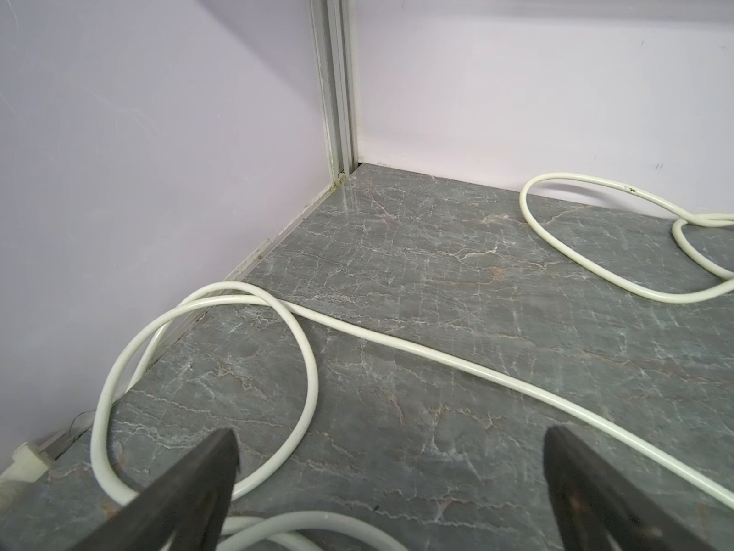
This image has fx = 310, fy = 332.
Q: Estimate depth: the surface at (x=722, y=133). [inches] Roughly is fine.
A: 11 inches
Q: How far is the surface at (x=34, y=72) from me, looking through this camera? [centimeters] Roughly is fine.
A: 20 centimeters
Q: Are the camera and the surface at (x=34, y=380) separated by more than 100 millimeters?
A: Yes
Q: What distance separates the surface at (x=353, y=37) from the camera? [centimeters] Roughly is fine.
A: 40 centimeters
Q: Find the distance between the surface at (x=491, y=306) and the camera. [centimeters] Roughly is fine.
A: 26 centimeters
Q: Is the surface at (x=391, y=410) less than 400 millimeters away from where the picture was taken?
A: Yes
